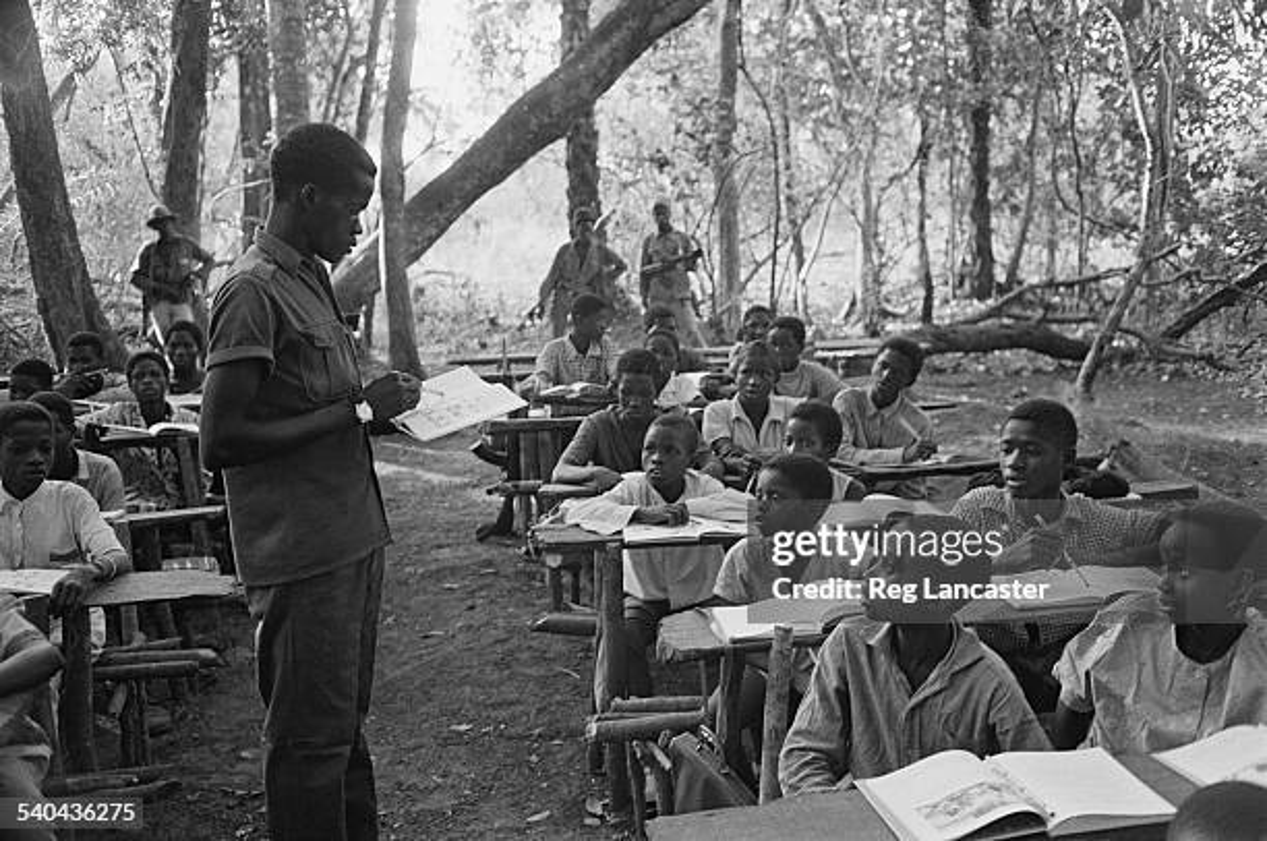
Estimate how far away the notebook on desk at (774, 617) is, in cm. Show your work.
Endpoints: (709, 627), (863, 609)
Physical size: about 38.3 cm
Apparent size = sqrt((863 - 709)^2 + (627 - 609)^2) = 155 px
Focal length: about 1340 px
Depth = focal length * physical size / apparent size = 1340 * 38.3 / 155 = 331.1 cm
